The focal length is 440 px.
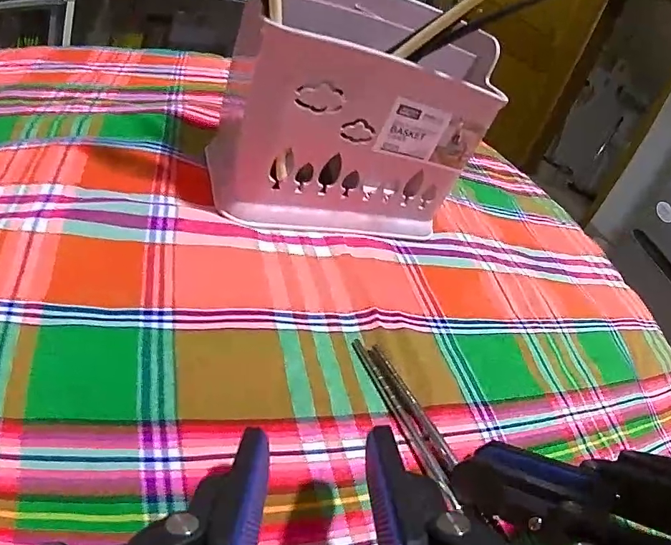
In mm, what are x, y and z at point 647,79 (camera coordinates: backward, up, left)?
(-2753, 1714, -2613)

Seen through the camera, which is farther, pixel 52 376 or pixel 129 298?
pixel 129 298

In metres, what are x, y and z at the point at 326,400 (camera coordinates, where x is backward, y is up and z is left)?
(-0.167, -0.050, 0.003)

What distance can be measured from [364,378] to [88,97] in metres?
0.303

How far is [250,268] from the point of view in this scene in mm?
210

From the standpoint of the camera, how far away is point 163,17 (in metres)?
1.228

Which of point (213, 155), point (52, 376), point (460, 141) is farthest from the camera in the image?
point (213, 155)

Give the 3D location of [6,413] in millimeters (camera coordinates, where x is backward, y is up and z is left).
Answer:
(-114, -45, 113)

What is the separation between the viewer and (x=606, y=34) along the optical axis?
8.361 ft

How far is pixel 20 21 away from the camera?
2.667ft

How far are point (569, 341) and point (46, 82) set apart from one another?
0.484 metres

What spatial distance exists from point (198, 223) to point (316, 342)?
89 mm

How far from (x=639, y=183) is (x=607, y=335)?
2.894m

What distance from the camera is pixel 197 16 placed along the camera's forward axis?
4.194ft

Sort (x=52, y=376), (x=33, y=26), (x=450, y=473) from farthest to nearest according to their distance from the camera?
(x=33, y=26)
(x=450, y=473)
(x=52, y=376)

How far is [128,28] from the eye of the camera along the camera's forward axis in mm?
1191

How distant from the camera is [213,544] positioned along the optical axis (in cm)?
6.9

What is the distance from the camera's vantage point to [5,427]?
11.0 cm

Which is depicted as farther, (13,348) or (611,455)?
(611,455)

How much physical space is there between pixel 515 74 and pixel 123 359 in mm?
1919

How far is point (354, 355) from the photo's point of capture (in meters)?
0.190

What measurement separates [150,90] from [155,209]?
177 mm

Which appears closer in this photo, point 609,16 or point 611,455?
point 611,455
